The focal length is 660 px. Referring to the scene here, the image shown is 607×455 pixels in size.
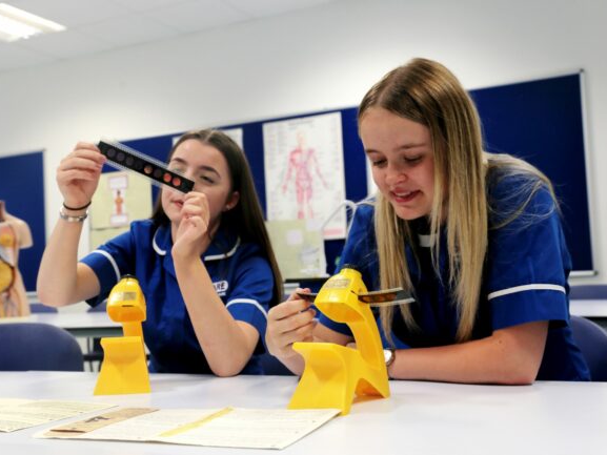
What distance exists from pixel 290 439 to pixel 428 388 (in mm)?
394

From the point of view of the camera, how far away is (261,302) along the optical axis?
5.11 feet

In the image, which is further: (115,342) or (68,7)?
(68,7)

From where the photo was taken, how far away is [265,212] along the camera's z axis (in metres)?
4.92

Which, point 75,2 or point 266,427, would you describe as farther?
point 75,2

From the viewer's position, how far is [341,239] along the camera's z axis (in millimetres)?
4657

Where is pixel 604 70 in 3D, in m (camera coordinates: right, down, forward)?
(1.80, -0.94, 3.93)

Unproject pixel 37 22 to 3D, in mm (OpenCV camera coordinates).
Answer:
(-1953, -1505, 4813)

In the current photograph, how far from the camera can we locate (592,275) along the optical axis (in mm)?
3931

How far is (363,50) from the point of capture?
4568 millimetres

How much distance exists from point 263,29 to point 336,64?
0.67 metres

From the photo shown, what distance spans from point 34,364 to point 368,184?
3029 millimetres

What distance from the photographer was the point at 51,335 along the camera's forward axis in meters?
1.87

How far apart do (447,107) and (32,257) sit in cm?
530

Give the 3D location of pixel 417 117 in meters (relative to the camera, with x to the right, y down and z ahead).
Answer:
(0.20, -0.19, 1.16)

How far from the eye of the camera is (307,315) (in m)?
1.11

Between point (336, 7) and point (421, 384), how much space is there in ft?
13.0

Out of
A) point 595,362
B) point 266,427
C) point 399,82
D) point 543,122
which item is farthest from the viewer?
point 543,122

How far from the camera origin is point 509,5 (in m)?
4.16

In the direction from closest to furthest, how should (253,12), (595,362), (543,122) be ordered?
1. (595,362)
2. (543,122)
3. (253,12)

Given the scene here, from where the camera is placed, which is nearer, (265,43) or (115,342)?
(115,342)

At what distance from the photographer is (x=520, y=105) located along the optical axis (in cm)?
411

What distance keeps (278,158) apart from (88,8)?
1.68 metres
